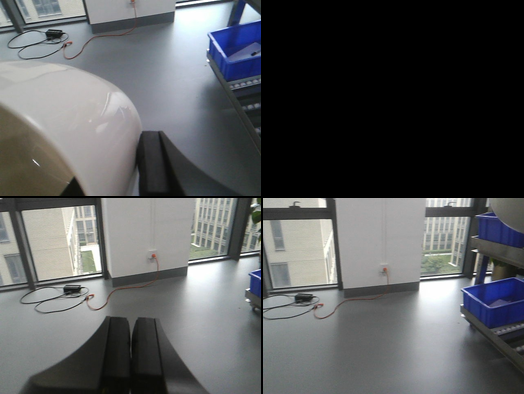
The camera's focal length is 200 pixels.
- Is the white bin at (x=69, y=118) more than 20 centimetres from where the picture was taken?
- no
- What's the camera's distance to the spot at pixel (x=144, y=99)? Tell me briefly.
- Depth: 149.6 centimetres.
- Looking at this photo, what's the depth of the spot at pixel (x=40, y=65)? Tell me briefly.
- Depth: 11.1 centimetres.
